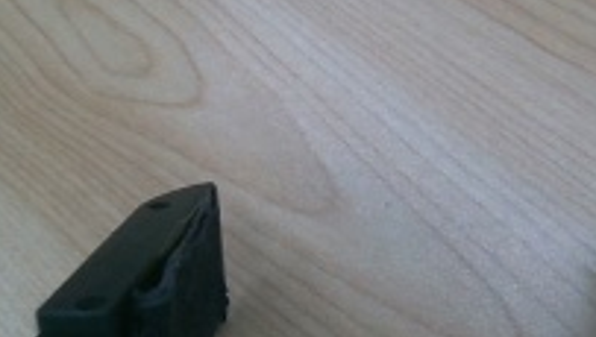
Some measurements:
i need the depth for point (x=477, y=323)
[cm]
Approximately 10.1cm.
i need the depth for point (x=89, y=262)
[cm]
Approximately 7.3cm.
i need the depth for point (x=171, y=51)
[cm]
Approximately 13.7cm.
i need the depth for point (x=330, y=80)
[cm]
Approximately 12.9cm.
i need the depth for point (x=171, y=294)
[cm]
Approximately 7.0cm.
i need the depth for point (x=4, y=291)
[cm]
Approximately 11.4cm.
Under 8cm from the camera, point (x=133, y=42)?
Nope
